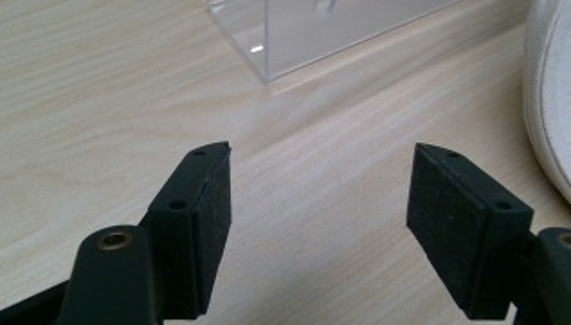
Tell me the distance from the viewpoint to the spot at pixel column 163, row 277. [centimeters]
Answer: The camera is 7.6 cm from the spot at pixel column 163, row 277.
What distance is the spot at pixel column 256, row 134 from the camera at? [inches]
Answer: That's 6.8 in.
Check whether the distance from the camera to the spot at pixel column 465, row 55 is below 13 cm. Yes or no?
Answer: No
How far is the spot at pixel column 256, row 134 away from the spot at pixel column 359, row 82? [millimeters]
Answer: 59 mm or so.
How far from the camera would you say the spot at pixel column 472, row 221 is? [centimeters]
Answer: Depth: 7.9 cm.
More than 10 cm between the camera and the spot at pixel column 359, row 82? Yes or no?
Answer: Yes
